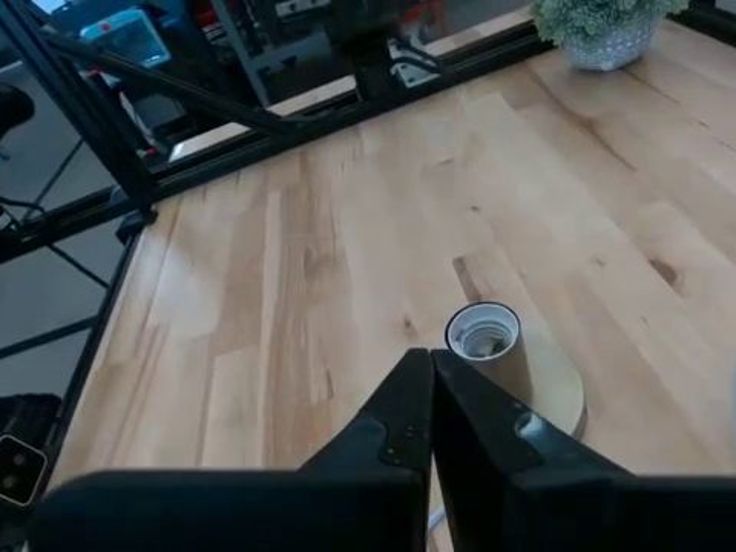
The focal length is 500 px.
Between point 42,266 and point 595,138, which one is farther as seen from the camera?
point 42,266

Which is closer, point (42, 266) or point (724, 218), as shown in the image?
point (724, 218)

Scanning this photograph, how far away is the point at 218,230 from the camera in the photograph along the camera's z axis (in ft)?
1.786

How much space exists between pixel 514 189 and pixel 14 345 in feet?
6.552

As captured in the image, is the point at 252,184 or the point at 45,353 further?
the point at 45,353

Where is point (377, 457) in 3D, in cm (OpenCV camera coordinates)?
(0.1, 2.2, 5.9)

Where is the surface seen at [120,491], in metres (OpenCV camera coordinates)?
(-0.017, 0.015, 0.034)

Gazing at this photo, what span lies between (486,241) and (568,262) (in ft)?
0.217

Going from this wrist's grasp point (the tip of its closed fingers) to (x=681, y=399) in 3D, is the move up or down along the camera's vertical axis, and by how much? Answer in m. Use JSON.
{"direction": "down", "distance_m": 0.049}

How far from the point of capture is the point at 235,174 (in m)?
0.628

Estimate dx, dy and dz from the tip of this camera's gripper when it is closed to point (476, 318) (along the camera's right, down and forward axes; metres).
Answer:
(0.043, 0.003, 0.144)

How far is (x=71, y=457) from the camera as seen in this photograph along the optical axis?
1.256ft

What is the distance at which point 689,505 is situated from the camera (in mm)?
33

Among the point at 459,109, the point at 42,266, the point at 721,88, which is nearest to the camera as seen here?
the point at 721,88

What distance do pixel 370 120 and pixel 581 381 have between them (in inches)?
16.43

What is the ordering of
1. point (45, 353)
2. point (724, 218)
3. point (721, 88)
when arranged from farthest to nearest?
1. point (45, 353)
2. point (721, 88)
3. point (724, 218)

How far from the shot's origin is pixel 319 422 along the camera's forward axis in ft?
1.086

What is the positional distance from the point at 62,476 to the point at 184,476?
42.4cm

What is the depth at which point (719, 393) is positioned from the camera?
257mm

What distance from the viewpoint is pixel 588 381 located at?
289 mm

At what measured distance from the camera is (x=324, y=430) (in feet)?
1.070

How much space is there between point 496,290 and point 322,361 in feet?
0.446

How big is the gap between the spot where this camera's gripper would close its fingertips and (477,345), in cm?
14.9

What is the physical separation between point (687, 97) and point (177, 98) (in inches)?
20.82

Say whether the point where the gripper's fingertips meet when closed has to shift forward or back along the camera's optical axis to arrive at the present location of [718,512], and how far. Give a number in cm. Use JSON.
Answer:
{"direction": "back", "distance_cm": 7.6}

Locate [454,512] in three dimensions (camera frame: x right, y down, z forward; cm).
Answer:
(1.4, 3.9, 8.1)

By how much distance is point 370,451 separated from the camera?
6.1cm
